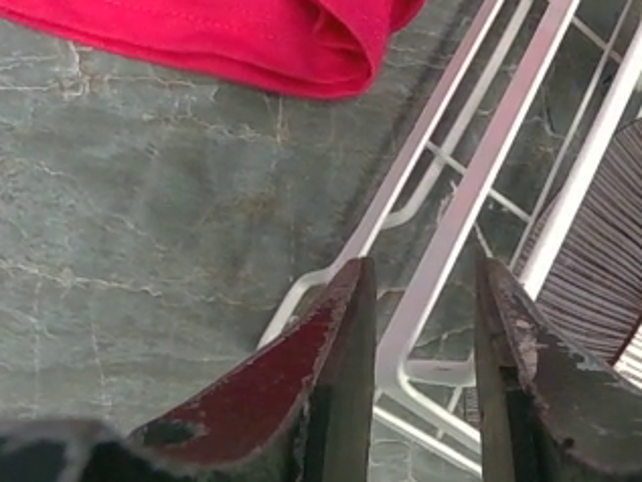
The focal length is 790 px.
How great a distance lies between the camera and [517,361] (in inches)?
3.67

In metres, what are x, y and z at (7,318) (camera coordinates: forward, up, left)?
(0.255, -0.023, 0.093)

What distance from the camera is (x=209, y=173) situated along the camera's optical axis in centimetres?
28.2

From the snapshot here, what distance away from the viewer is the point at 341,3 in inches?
10.75

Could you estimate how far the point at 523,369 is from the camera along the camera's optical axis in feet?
0.298

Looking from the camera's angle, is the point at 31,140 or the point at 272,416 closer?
the point at 272,416

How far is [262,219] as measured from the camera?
0.288 metres

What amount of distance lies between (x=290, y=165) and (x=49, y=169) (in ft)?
0.264

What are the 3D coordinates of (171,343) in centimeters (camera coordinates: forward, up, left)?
(27.3, -3.3, 4.8)

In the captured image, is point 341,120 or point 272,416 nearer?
point 272,416

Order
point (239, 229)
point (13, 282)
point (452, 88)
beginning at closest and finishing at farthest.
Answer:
point (13, 282), point (239, 229), point (452, 88)

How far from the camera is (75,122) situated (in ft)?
0.876

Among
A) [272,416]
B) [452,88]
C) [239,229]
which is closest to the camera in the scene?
[272,416]

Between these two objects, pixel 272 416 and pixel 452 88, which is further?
pixel 452 88

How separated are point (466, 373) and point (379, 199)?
0.130m

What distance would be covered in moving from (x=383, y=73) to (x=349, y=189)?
0.050 m

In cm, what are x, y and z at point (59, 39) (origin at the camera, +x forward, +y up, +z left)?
(26.7, 6.6, 8.5)

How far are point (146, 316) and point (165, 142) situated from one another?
0.058 m

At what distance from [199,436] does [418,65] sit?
0.863 feet

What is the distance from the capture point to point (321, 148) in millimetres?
298

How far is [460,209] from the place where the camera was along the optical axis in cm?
19.3

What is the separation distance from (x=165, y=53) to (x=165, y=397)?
0.115m

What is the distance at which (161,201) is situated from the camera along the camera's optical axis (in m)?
0.275
